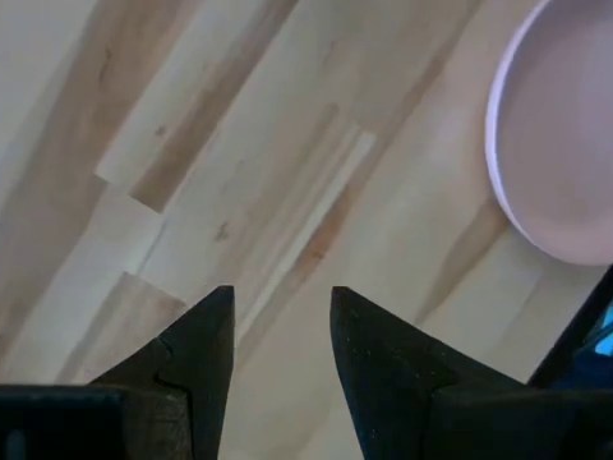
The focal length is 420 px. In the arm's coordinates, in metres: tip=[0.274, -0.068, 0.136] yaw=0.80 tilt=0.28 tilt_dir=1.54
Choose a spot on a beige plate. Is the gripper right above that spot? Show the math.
Beige plate: pixel (572, 100)
Going straight down, the gripper lands at: (216, 227)
Gap right in the picture ~ 0.250 m
Gap up in the picture ~ 0.080 m
Picture right, in the arm's axes = (cos(yaw), sin(yaw)) = (cos(0.80), sin(0.80)) = (0.697, 0.717)
Picture up, in the arm's axes = (-sin(yaw), cos(yaw)) = (-0.717, 0.697)
Move = gap right * picture right + gap up * picture up = 0.250 * (0.697, 0.717) + 0.080 * (-0.717, 0.697) = (0.117, 0.235) m
Target = tip + move = (0.274, -0.068) + (0.117, 0.235) = (0.391, 0.167) m
Length of the move = sqrt(0.117**2 + 0.235**2) = 0.263 m
Lined up (within 0.02 m)? 0.263 >= 0.02, so no
